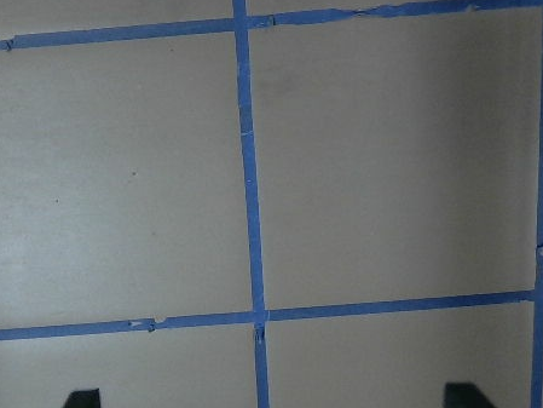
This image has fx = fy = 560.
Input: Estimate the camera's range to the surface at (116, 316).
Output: About 47.0 centimeters
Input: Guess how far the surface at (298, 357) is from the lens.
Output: About 49.1 centimeters
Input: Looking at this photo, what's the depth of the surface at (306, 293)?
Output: About 47.9 centimeters
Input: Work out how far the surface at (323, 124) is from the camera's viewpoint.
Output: About 45.1 centimeters
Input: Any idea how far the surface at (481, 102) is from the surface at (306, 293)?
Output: About 20.8 centimeters
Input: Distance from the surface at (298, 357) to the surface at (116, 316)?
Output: About 16.0 centimeters
